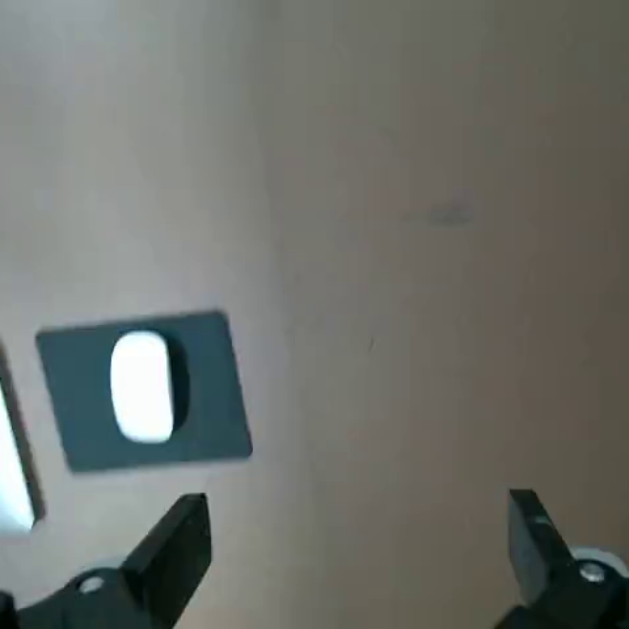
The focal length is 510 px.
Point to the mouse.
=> 142,383
